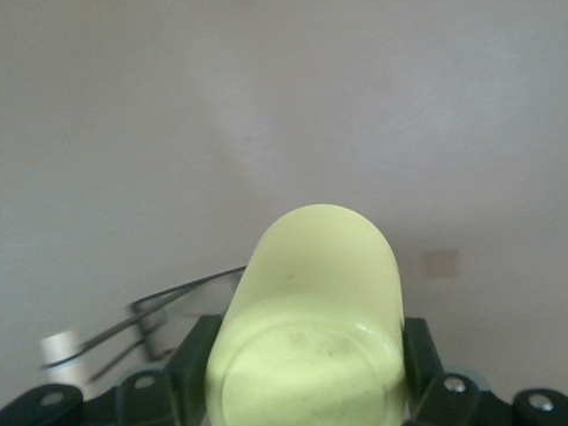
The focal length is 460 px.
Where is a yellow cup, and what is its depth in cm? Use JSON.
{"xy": [308, 371], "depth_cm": 11.8}
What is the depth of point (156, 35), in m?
0.419
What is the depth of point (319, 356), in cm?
11.8
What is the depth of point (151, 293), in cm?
42.1
